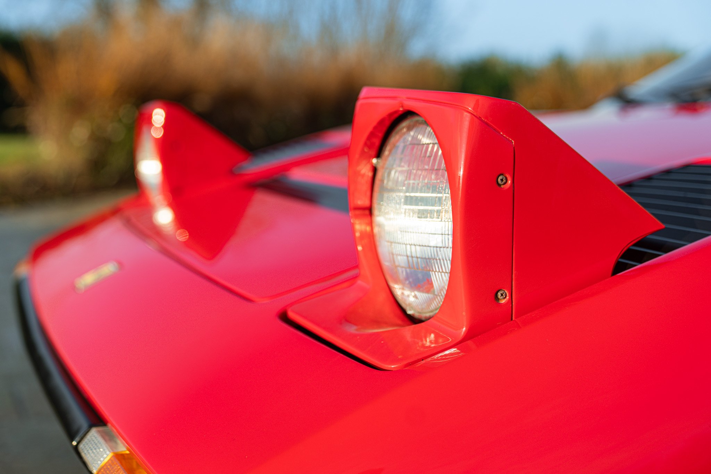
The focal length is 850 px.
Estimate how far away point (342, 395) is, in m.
0.71
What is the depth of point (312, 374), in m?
0.74
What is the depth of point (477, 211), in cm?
69.1
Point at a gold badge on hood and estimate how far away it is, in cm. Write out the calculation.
Location: (95, 276)
Edges: (74, 288), (117, 263)
Span in pixels = sqrt((117 - 74)^2 + (288 - 263)^2) = 50 px
Real span ≈ 6.5 cm
Depth = focal length * real span / span in pixels = 850 * 6.5 / 50 = 110.5 cm
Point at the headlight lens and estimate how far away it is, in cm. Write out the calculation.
Location: (413, 217)
Edges: (408, 119), (419, 318)
Span in pixels = sqrt((419 - 408)^2 + (318 - 119)^2) = 199 px
Real span ≈ 17.9 cm
Depth = focal length * real span / span in pixels = 850 * 17.9 / 199 = 76.5 cm
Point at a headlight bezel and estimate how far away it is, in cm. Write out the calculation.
Location: (481, 225)
Edges: (390, 368), (462, 95)
Span in pixels = sqrt((462 - 390)^2 + (368 - 95)^2) = 282 px
Real span ≈ 24.1 cm
Depth = focal length * real span / span in pixels = 850 * 24.1 / 282 = 72.6 cm
